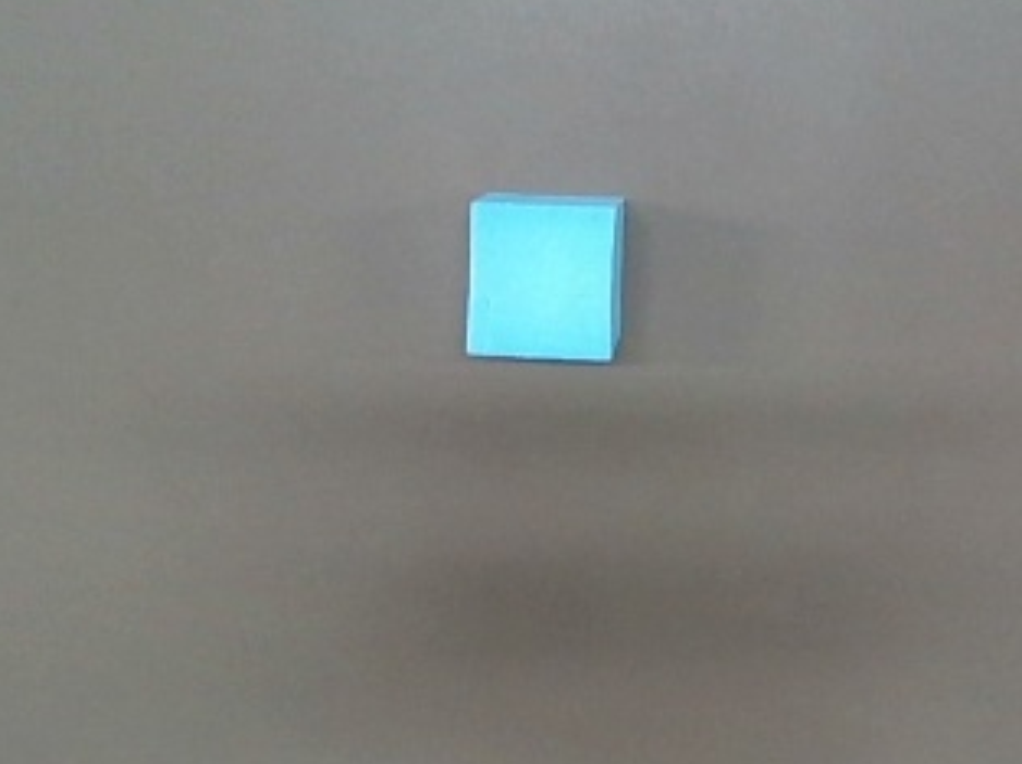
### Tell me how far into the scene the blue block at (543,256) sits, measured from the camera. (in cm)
The blue block at (543,256) sits 50.4 centimeters from the camera.

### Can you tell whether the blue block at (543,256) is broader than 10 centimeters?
no

